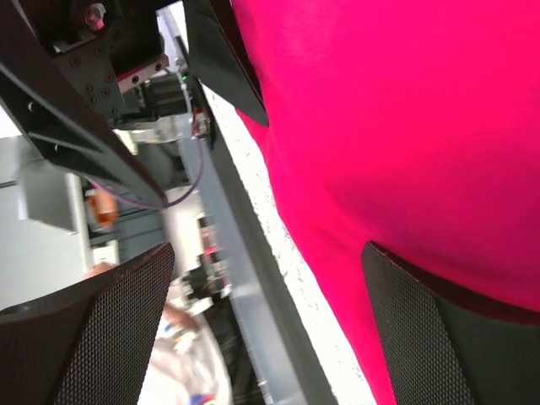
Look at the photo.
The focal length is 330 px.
With the gripper as reference, the red cloth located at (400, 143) sits to the right.
Counting only the direction the gripper points, the red cloth is ahead of the jaw tips by 0.9 centimeters.
